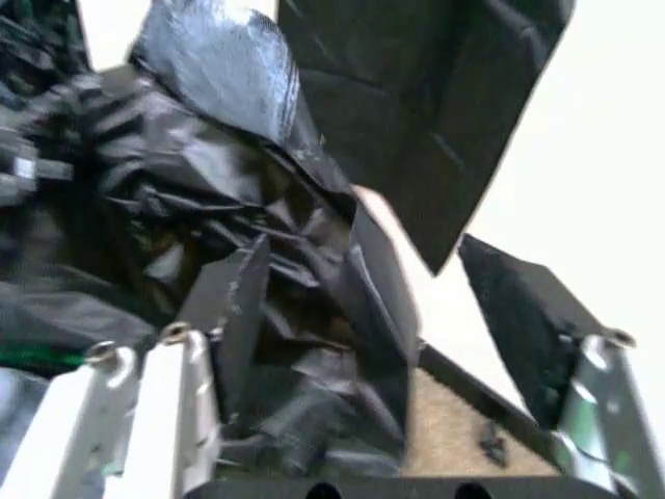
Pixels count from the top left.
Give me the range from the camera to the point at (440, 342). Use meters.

0.581 metres.

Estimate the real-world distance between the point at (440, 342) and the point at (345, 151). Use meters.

0.303 metres.

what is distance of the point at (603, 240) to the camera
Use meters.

0.397 metres.

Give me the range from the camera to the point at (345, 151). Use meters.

0.467 metres.

